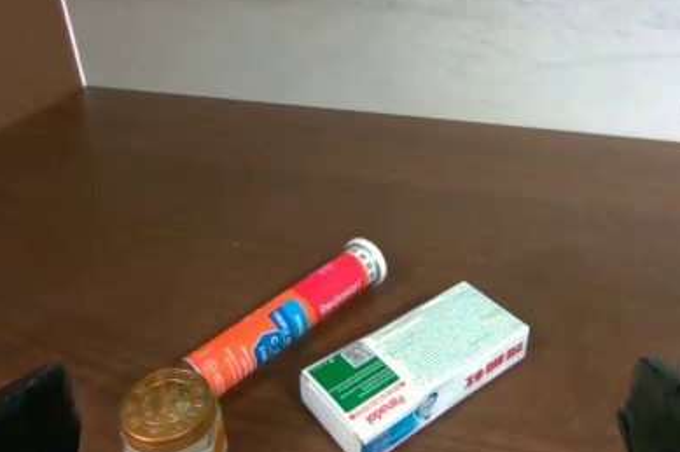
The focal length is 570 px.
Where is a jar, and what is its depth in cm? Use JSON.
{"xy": [173, 435], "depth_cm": 22.9}
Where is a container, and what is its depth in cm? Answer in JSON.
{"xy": [252, 341], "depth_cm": 30.9}
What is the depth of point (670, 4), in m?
0.518
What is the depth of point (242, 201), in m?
0.487
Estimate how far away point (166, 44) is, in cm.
68.5
